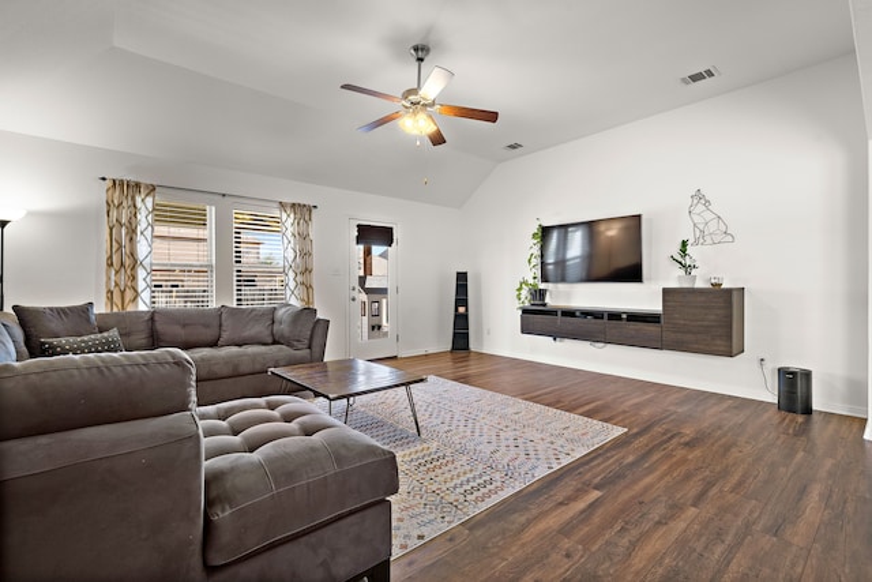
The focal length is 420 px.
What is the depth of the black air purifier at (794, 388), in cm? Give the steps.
Edge pixels: (794, 367), (794, 413)
Real size ≈ 39.8 cm
Apparent size = 413 - 367 = 46 px
Depth = focal length · real size / apparent size = 420 · 39.8 / 46 = 363.4 cm
